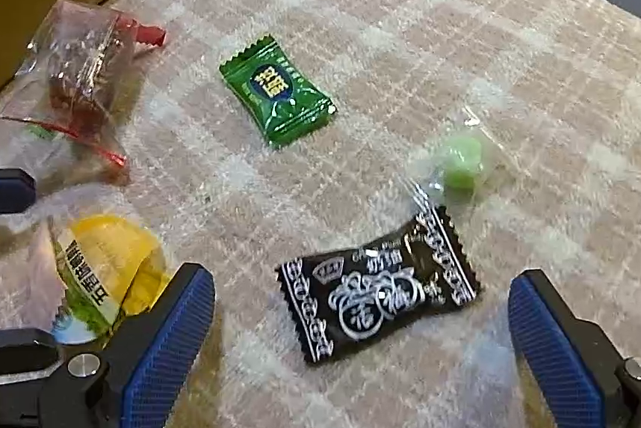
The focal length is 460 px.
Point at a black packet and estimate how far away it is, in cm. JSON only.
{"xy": [376, 295], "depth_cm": 11.5}
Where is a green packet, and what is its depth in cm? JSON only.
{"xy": [277, 90], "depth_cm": 16.1}
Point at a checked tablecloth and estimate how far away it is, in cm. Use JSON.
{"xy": [615, 142], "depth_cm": 14.3}
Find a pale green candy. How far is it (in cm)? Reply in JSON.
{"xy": [457, 161], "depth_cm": 13.4}
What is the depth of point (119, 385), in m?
0.067
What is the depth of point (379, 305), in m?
0.114
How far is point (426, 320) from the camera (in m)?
0.118
